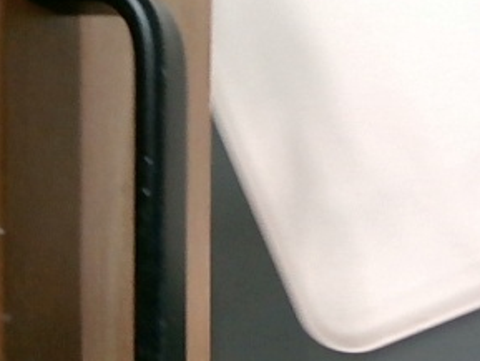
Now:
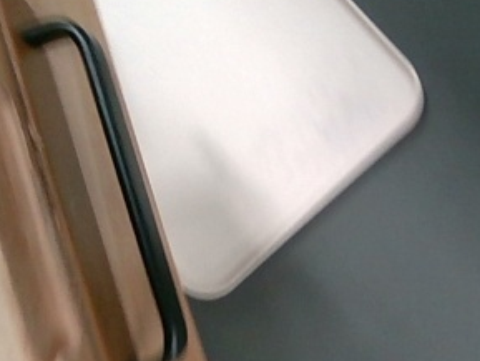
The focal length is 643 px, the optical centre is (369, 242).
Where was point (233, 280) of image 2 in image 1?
[380, 336]
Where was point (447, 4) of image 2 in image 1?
out of view
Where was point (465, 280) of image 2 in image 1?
out of view
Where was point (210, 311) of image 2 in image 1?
out of view
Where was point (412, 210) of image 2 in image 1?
out of view
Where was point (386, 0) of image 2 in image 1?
out of view
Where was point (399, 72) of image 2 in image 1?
out of view
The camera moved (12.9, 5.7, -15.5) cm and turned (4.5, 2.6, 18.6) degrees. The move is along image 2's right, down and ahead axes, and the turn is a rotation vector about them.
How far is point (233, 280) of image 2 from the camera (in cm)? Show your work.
In image 1: (380, 336)
Lens distortion: small
Without the rotation = (380, 336) rotated by (-4.5, -2.6, -18.6) degrees = (389, 383)
Shift in x = 389 - 233 = 156 px
Pixels from centre = 389 - 369 = 20 px
Depth = (focal length * move right - pixels from centre * move ahead) / shift = (643 * 12.9 - 20 * (-15.5)) / 156 = (8294.7 - (-310)) / 156 = 8604.7 / 156 = 55.2 cm
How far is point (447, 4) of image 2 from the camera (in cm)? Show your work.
In image 1: out of view, so can't triangulate
Depth ~ 53.4 cm
